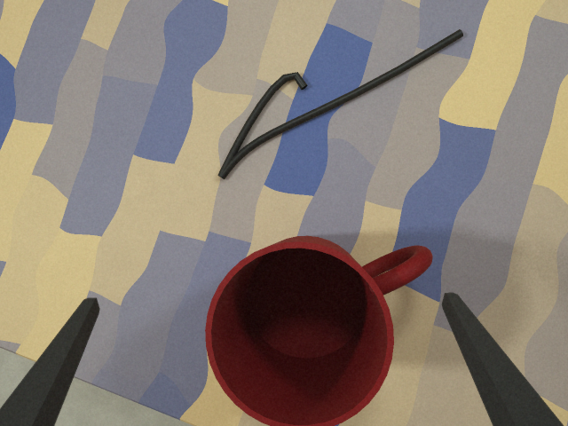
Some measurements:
d(the mug at column 306, row 329, point column 106, row 343):
5.9in
d(point column 198, row 215, point column 467, row 239):
7.5in
d(point column 440, row 376, point column 284, row 290):
4.8in
d(point column 128, row 7, point column 220, row 132):
4.7in
point column 128, row 7 z-depth:
13.5in
the mug at column 306, row 329 camera depth:
12.7in
